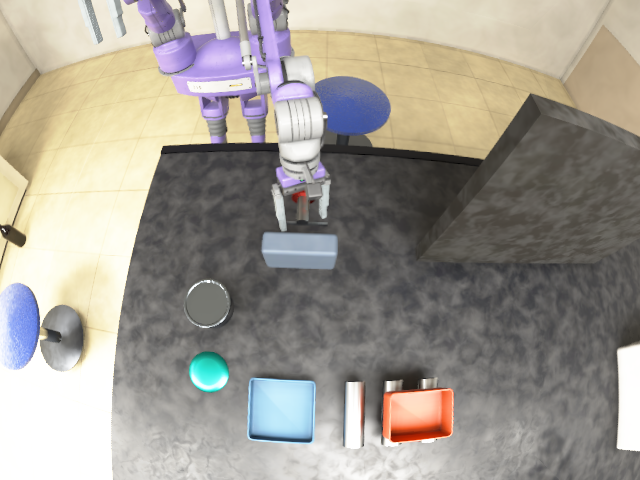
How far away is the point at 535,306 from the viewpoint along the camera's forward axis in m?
0.701

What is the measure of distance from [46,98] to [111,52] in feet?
2.921

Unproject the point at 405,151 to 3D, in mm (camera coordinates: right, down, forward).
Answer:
(253, -262, 872)

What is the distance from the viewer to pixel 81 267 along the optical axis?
152.6 cm

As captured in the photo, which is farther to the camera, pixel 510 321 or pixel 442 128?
pixel 442 128

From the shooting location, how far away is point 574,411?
22.71 inches

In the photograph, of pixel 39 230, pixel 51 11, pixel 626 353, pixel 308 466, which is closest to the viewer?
pixel 308 466

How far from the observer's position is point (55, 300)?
1.431m

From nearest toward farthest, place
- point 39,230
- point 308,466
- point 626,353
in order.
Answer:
point 308,466 < point 626,353 < point 39,230

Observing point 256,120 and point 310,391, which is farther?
point 256,120

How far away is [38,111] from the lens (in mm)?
2118

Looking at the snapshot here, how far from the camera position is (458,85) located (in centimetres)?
224.5

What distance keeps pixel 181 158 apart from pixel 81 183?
160.4 centimetres

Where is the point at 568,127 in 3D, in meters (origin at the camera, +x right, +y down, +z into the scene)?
(0.309, -0.140, 0.282)

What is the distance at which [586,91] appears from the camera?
215.0 cm

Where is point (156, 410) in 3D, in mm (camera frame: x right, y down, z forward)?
(-379, 395, 578)

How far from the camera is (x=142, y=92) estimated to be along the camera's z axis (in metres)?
2.122

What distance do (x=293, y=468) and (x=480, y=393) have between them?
1.527 ft

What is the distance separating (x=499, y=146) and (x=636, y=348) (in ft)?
2.839

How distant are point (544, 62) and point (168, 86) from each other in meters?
3.788

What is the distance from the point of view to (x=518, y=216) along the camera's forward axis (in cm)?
50.3

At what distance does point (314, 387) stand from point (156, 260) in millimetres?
496

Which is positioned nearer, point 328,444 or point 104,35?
point 328,444
